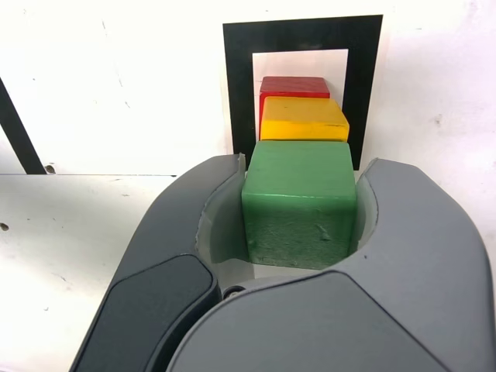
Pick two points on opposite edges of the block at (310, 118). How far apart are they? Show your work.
Actual size ≈ 3.8 cm
Edge pixels: (263, 118), (346, 119)
Apparent size = √((346 - 263)² + (119 - 118)²) = 83 px
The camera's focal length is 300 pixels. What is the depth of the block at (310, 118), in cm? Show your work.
Depth = focal length · actual size / apparent size = 300 · 3.8 / 83 = 13.7 cm
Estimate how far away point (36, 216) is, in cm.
29.5
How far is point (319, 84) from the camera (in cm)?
18.3
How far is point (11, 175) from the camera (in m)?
0.271
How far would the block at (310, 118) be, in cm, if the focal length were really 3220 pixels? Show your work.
Depth = focal length · actual size / apparent size = 3220 · 3.8 / 83 = 147.4 cm
